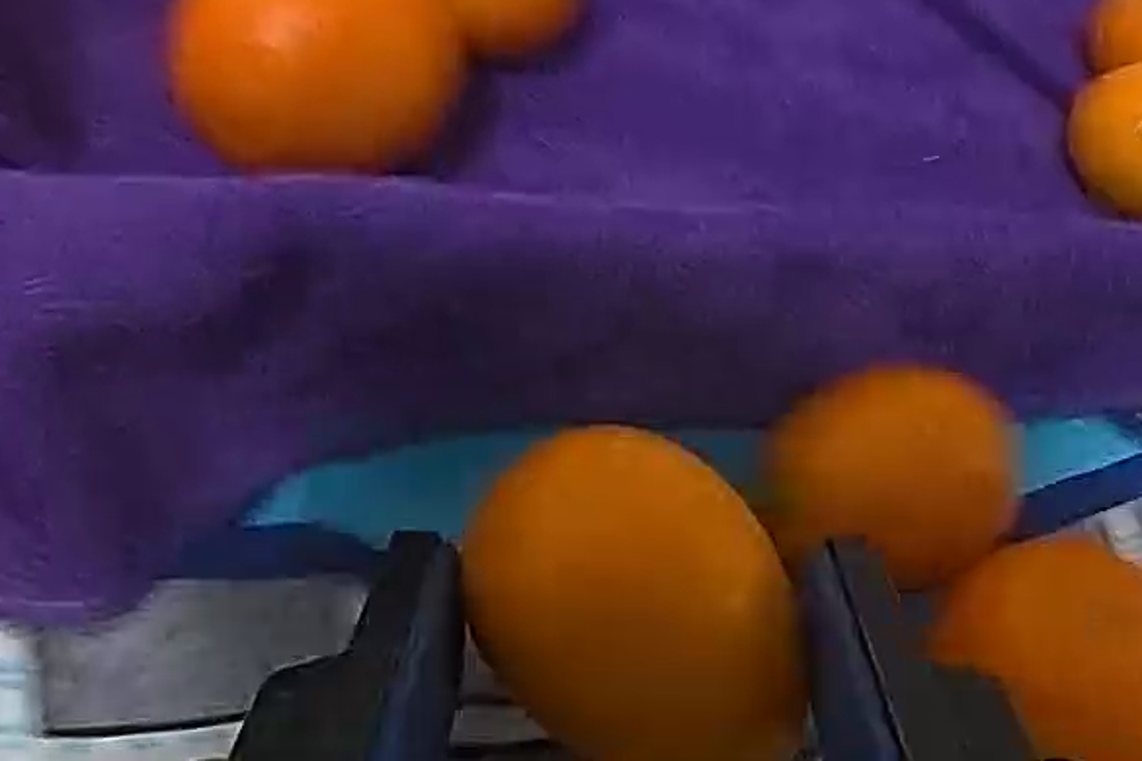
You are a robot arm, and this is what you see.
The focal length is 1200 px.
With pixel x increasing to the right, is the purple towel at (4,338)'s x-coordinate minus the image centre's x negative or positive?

Negative

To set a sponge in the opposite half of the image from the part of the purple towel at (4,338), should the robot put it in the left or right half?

Right

